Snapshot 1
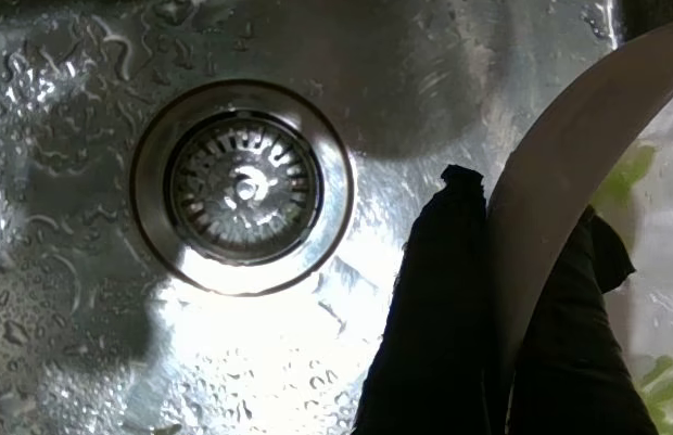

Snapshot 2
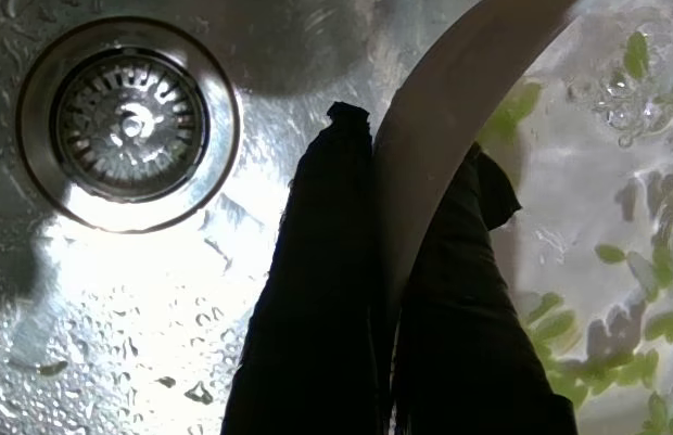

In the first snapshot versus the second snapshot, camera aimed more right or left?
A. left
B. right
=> A.
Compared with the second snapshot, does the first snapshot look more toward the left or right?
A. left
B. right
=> A.
